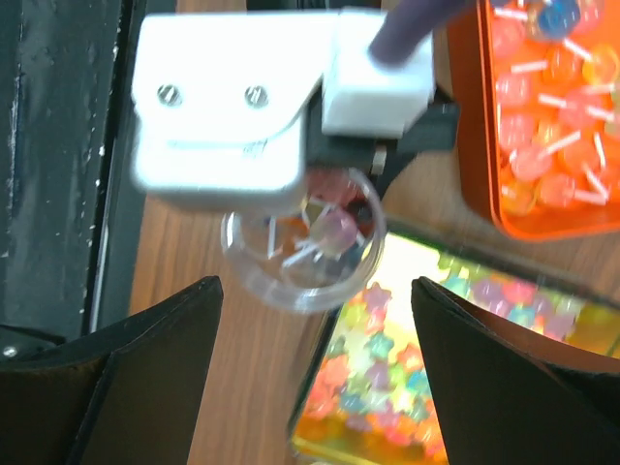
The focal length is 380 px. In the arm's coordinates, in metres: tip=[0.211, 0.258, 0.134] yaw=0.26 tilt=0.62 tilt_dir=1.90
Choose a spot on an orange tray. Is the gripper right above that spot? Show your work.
Orange tray: at (475, 70)
Spot straight below the gripper: (320, 247)
Error right in the picture ~ 0.081 m
Error up in the picture ~ 0.090 m
Picture right, in the arm's axes = (cos(yaw), sin(yaw)) = (cos(0.26), sin(0.26)) = (0.966, 0.257)
Picture up, in the arm's axes = (-sin(yaw), cos(yaw)) = (-0.257, 0.966)
Move = error right * picture right + error up * picture up = 0.081 * (0.966, 0.257) + 0.090 * (-0.257, 0.966) = (0.055, 0.108) m
Goal = tip + move = (0.211, 0.258) + (0.055, 0.108) = (0.266, 0.366) m
Length of the move = sqrt(0.055**2 + 0.108**2) = 0.121 m
Lined up (within 0.02 m)? 0.121 >= 0.02, so no
